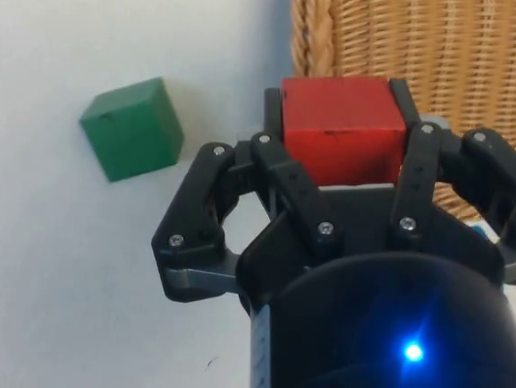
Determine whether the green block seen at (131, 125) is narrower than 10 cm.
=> yep
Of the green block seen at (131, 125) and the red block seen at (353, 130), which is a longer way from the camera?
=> green block
